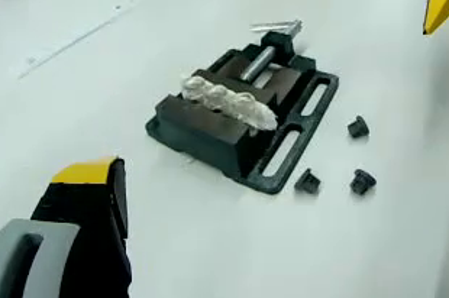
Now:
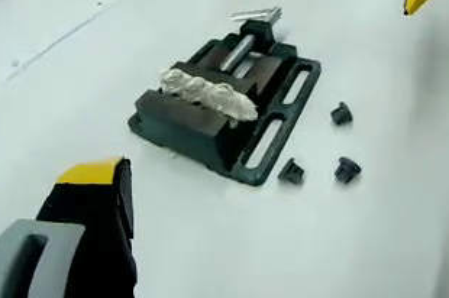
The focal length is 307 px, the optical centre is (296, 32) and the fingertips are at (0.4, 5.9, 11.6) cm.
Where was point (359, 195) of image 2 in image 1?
[373, 206]
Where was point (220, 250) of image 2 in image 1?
[232, 256]
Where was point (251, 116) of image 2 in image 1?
[270, 126]
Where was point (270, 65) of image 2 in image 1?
[289, 77]
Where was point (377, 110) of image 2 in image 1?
[393, 125]
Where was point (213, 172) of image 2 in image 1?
[230, 179]
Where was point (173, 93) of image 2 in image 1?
[193, 99]
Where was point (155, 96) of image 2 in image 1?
[175, 101]
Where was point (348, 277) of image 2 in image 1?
[357, 285]
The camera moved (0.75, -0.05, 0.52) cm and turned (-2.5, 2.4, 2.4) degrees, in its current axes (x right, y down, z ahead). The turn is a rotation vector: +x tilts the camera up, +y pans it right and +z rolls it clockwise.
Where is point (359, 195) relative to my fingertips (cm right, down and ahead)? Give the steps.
Same point in image 1: (373, 206)
Lens distortion: too large to triangulate
Estimated depth ≈ 19.3 cm
Right of the camera ≈ 4.5 cm
Down from the camera ≈ 11.6 cm
Offset = (right, down, depth) - fingertips = (4.5, 11.6, 19.3) - (0.4, 5.9, 11.6) = (4.1, 5.7, 7.7) cm
Between the fingers? no
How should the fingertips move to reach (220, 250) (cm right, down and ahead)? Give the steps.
Same point in image 1: (232, 256)
Lens distortion: too large to triangulate
Estimated depth ≈ 15.6 cm
Right of the camera ≈ -4.8 cm
Down from the camera ≈ 14.1 cm
Offset = (right, down, depth) - fingertips = (-4.8, 14.1, 15.6) - (0.4, 5.9, 11.6) = (-5.2, 8.2, 4.0) cm
Between the fingers? no
